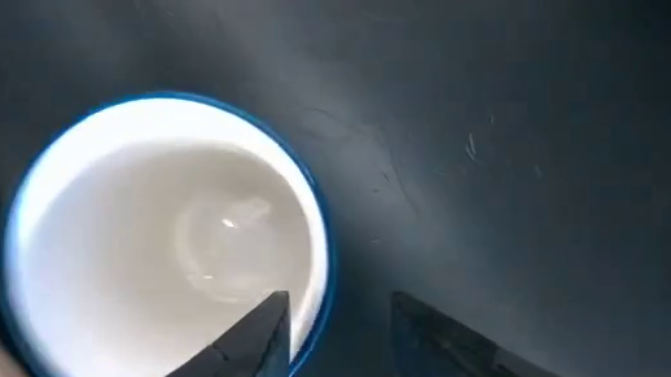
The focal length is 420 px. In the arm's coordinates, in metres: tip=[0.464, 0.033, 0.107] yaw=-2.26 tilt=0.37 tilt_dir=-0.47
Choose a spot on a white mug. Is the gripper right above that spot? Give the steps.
White mug: pixel (167, 224)
Spot straight below the gripper: (341, 276)
Gap right in the picture ≈ -0.073 m
Gap up in the picture ≈ 0.025 m
Picture right, in the arm's axes = (cos(yaw), sin(yaw)) = (cos(-2.26), sin(-2.26)) = (-0.636, -0.772)
Picture up, in the arm's axes = (-sin(yaw), cos(yaw)) = (0.772, -0.636)
Move = gap right × picture right + gap up × picture up = -0.073 × (-0.636, -0.772) + 0.025 × (0.772, -0.636) = (0.066, 0.040) m
Goal = tip + move = (0.464, 0.033) + (0.066, 0.040) = (0.530, 0.073) m
Length of the move = √(0.066² + 0.040²) = 0.077 m
Lined up (within 0.02 m)? 0.077 ≥ 0.02, so no
